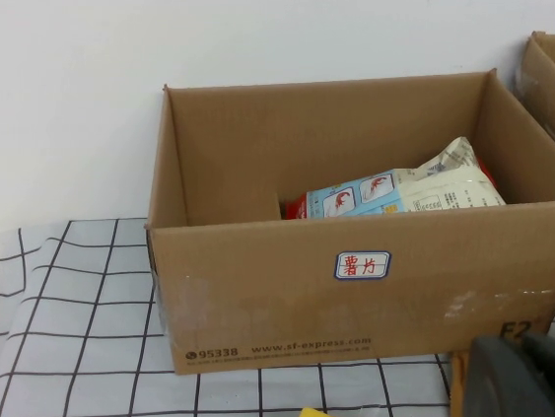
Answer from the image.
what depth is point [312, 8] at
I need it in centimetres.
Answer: 52.7 cm.
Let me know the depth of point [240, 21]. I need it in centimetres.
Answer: 52.7 cm.
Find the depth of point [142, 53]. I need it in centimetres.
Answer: 53.5 cm.
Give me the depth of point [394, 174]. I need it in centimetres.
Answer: 52.8 cm.
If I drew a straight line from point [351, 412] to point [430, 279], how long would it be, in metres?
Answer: 0.117 m.
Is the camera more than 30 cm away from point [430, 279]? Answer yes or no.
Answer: Yes.
